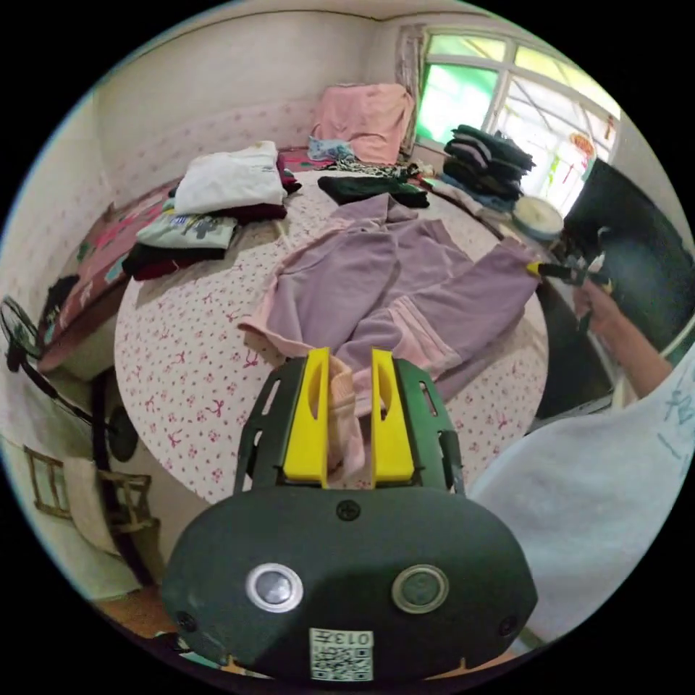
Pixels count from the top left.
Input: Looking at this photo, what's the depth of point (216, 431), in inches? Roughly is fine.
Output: 10 inches
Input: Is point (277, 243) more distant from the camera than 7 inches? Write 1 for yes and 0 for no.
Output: 1
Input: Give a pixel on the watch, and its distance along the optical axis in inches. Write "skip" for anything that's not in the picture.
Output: skip
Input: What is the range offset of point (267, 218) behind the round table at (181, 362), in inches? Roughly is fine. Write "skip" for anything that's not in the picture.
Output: 8 inches
